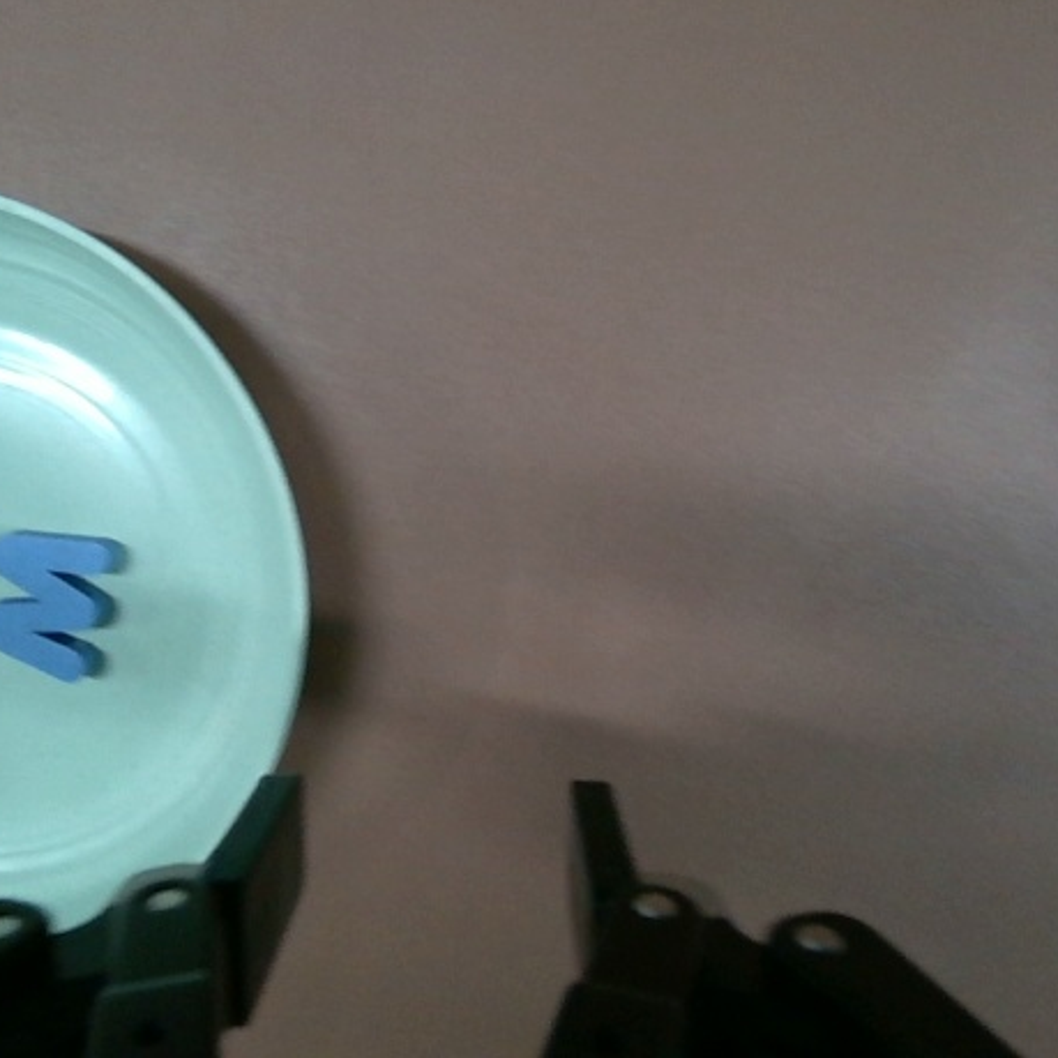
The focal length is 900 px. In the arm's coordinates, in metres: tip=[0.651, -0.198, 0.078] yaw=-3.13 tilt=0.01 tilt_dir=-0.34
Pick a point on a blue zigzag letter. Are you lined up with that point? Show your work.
Blue zigzag letter: pixel (33, 625)
Going straight down, the gripper lands at: (453, 715)
Gap right in the picture ≈ -0.112 m
Gap up in the picture ≈ 0.028 m
Picture right, in the arm's axes = (cos(yaw), sin(yaw)) = (cos(-3.13), sin(-3.13)) = (-1.000, -0.012)
Picture up, in the arm's axes = (-sin(yaw), cos(yaw)) = (0.012, -1.000)
Move = gap right · picture right + gap up · picture up = -0.112 · (-1.000, -0.012) + 0.028 · (0.012, -1.000) = (0.112, -0.027) m
Target = tip + move = (0.651, -0.198) + (0.112, -0.027) = (0.763, -0.225) m
Distance to move = √(0.112² + (-0.027)²) = 0.115 m
Lined up (within 0.02 m)? 0.115 ≥ 0.02, so no
